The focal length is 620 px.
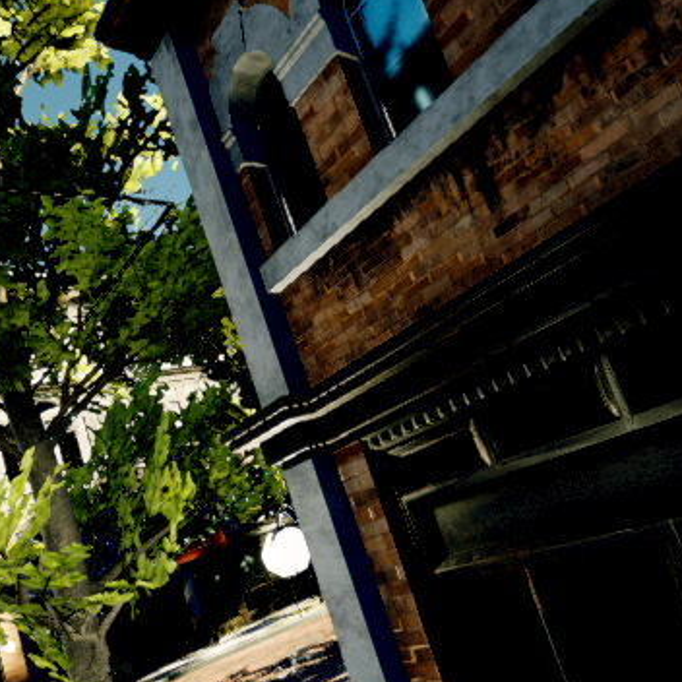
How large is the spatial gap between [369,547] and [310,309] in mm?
1389

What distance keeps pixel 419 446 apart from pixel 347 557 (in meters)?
0.73

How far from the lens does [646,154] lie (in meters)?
2.10

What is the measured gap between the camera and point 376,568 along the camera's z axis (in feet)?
11.1

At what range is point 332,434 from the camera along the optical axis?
3.50 m

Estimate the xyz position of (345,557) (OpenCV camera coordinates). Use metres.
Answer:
(0.05, 1.19, 3.37)

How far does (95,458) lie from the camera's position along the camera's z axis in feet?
24.0

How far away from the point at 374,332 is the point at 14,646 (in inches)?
788

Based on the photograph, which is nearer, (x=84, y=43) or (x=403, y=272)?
(x=403, y=272)

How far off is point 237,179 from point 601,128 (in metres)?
2.42

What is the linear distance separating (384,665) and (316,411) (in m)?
1.41

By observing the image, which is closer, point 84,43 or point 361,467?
point 361,467

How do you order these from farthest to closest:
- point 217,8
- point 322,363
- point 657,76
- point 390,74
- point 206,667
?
point 206,667, point 217,8, point 322,363, point 390,74, point 657,76

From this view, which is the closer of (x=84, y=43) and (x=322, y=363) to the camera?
(x=322, y=363)

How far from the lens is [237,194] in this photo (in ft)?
13.1

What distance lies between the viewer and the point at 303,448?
11.3 feet

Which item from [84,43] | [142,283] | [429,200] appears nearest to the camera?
[429,200]

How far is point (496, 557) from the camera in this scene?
114 inches

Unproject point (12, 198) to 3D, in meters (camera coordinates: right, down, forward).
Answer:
(-2.79, -1.21, 6.08)

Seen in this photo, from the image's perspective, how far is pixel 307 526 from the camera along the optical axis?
3590mm

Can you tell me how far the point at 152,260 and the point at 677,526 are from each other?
488cm

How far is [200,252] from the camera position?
6.28 metres

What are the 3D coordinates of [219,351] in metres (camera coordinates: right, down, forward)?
(-4.00, 0.46, 22.61)
